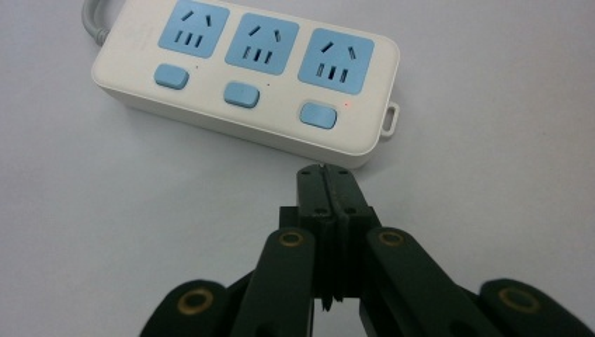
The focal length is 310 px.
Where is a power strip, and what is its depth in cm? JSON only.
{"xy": [244, 77], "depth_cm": 16.5}
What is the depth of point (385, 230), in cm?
7.6
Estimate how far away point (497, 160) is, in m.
0.17
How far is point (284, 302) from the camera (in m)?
0.05
